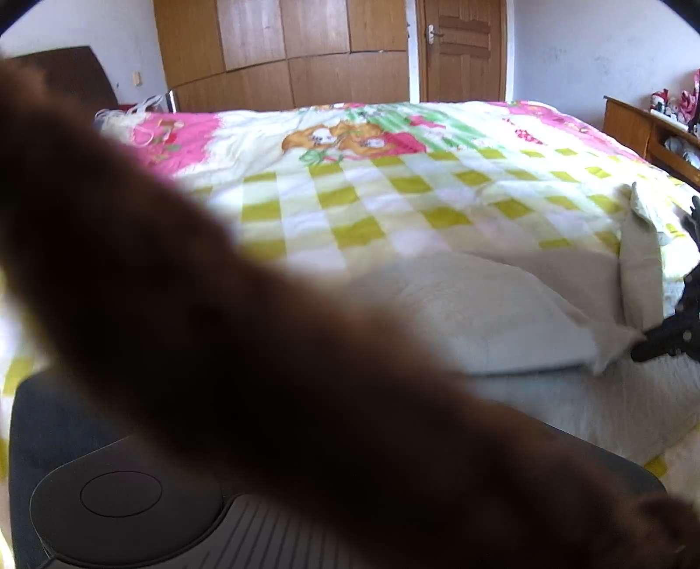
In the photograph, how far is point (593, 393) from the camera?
7.54 inches

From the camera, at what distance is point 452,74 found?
7.759 ft

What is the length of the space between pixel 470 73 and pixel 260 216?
9.966ft

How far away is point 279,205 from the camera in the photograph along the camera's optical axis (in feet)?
1.493

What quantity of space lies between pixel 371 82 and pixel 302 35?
1.980ft

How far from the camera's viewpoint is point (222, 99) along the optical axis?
1.840 m

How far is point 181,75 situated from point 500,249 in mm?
2395

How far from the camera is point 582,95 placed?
164.9 cm

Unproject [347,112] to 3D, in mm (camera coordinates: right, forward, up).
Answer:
(-12, 952, 617)

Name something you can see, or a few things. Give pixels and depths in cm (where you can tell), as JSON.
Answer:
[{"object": "cabinet", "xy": [647, 127]}, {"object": "blurred brown strip", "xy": [218, 328]}, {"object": "door", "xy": [460, 47], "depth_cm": 218.2}, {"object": "pants", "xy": [481, 319]}]

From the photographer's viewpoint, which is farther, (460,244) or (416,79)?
(416,79)

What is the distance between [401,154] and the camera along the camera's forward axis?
0.586 meters

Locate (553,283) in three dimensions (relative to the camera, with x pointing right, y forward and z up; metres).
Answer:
(0.196, 0.273, 0.016)

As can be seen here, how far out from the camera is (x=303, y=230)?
15.55 inches

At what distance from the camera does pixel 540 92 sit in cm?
210.8

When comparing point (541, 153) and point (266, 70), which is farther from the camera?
point (266, 70)

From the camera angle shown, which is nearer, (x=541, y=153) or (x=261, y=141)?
(x=541, y=153)

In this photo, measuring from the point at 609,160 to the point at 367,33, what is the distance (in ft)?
6.204
